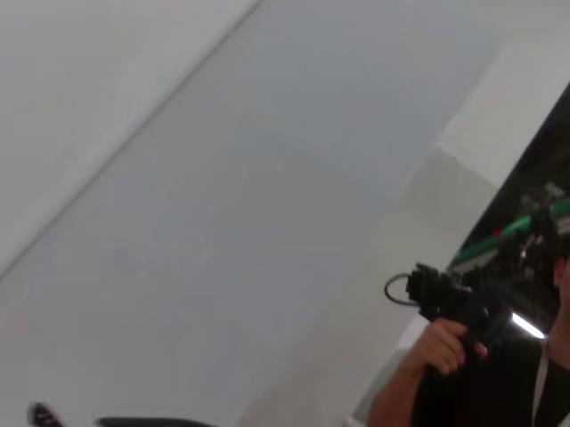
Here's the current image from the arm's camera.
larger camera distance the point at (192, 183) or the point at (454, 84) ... the point at (454, 84)
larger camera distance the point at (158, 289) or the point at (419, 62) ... the point at (419, 62)
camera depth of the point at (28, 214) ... 27 in
